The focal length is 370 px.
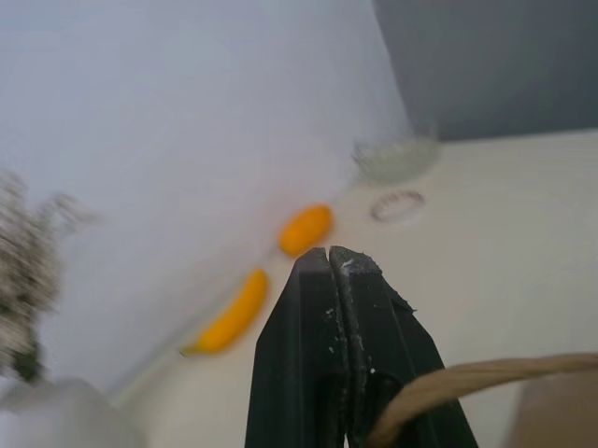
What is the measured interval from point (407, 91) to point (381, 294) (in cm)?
89.6

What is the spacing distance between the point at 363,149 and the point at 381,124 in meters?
0.087

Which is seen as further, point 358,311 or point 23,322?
point 23,322

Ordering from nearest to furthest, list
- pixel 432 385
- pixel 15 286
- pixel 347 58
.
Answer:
pixel 432 385, pixel 15 286, pixel 347 58

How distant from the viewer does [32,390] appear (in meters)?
0.341

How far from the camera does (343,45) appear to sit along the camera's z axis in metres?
0.771

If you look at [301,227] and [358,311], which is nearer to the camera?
[358,311]

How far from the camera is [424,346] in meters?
0.065

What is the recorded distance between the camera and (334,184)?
0.781m

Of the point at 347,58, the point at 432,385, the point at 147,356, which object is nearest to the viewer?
the point at 432,385

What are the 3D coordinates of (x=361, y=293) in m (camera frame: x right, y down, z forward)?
(0.011, 0.013, 0.071)

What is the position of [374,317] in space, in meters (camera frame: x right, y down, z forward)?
(0.013, 0.017, 0.066)

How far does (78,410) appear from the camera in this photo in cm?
36.2

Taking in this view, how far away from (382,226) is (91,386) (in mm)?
451

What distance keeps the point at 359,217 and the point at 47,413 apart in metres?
0.511

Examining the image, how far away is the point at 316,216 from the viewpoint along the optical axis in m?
0.656

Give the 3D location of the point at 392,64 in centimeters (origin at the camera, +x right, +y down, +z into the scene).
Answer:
(21.1, -36.7, 85.7)

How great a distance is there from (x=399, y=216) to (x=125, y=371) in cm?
48.6

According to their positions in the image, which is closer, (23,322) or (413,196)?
(23,322)

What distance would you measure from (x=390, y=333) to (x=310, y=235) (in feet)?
1.876

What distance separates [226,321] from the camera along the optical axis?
0.507 metres

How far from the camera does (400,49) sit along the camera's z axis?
2.704 feet

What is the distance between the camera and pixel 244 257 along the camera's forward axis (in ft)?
2.149
